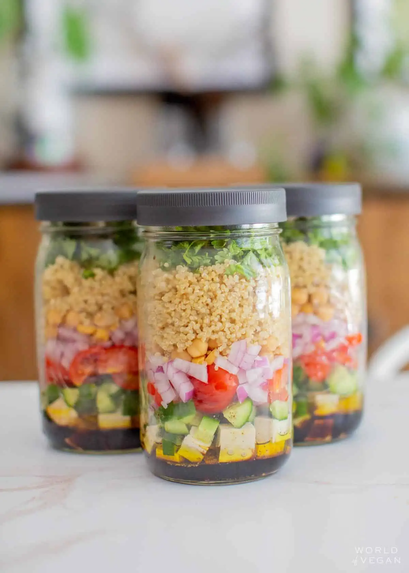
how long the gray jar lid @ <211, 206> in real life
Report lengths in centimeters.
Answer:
8.9
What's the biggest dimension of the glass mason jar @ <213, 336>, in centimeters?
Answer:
17.9
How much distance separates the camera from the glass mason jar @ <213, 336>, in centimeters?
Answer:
65.1
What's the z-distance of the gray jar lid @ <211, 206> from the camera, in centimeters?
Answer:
64.3
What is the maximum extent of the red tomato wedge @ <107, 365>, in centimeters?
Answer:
4.5
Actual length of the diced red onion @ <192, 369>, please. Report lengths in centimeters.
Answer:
2.3
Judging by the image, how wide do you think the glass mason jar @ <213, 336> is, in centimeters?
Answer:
9.2
